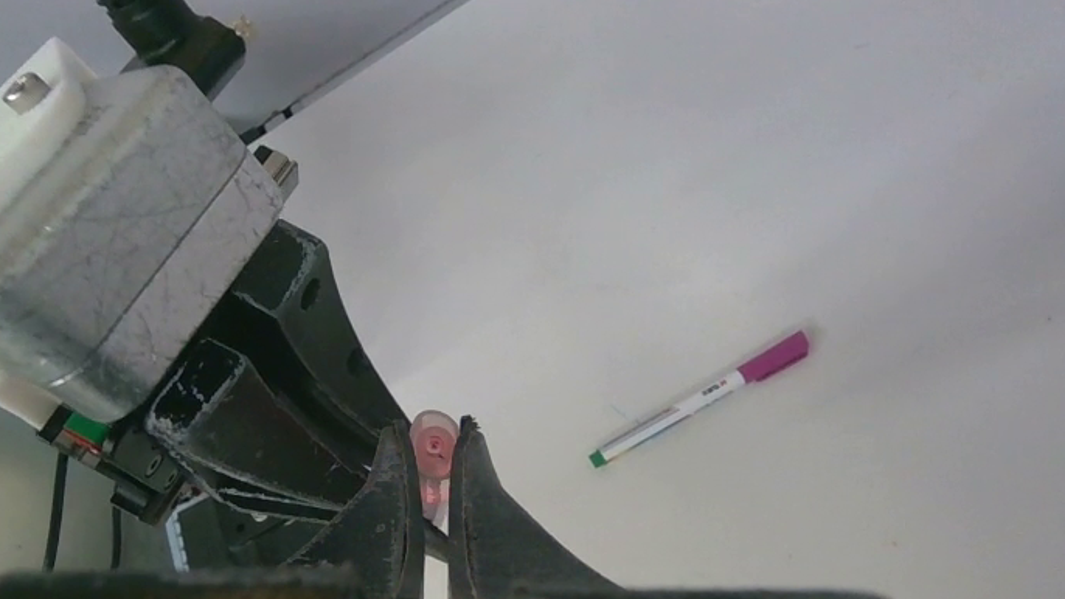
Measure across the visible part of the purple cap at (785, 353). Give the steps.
Real size ≈ 4.2 cm
Edges: (744, 378), (808, 340)
Apparent size = √((808 - 744)² + (378 - 340)²) = 74 px
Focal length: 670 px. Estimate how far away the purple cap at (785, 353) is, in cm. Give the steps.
Depth = focal length · real size / apparent size = 670 · 4.2 / 74 = 38.0 cm
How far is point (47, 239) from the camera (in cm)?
8.0
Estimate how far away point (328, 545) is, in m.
0.084
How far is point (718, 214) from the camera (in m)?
0.424
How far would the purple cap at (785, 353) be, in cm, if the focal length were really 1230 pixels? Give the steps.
Depth = focal length · real size / apparent size = 1230 · 4.2 / 74 = 69.8 cm
